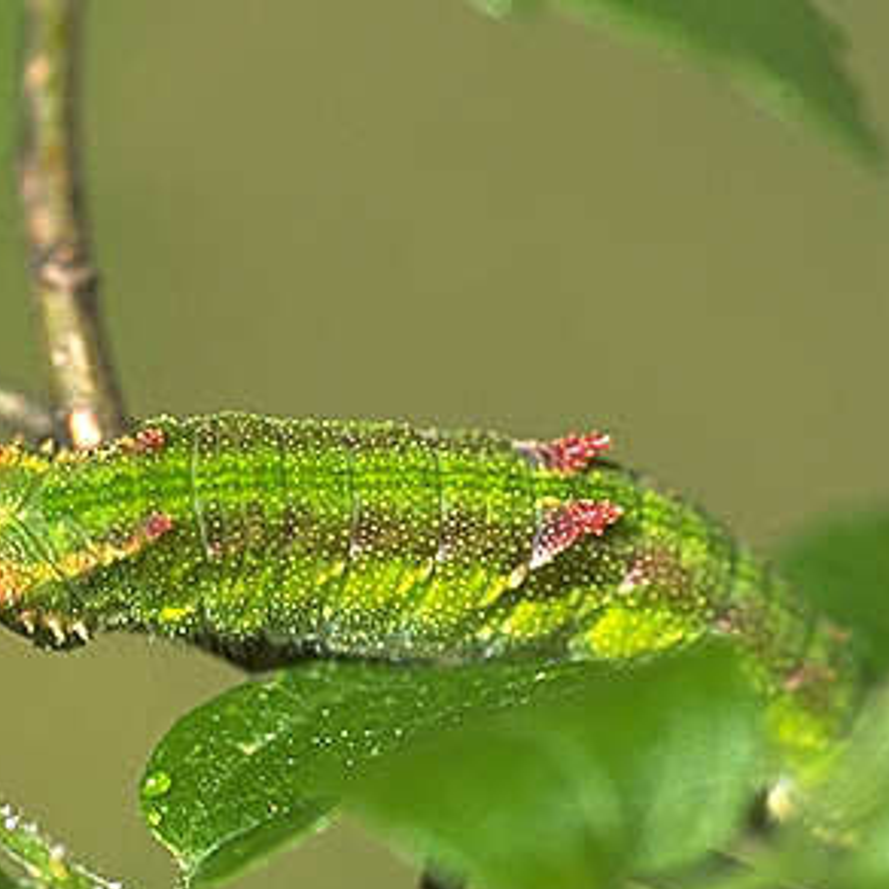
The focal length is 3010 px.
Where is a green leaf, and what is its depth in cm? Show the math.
Pixel: (296, 744)
Opposite edges: (144, 817), (583, 668)
Apparent size = sqrt((583 - 144)^2 + (817 - 668)^2) = 464 px
Real size ≈ 1.5 cm
Depth = focal length * real size / apparent size = 3010 * 1.5 / 464 = 9.7 cm
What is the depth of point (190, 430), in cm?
11.0
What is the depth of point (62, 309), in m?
0.126
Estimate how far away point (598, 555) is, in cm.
11.6
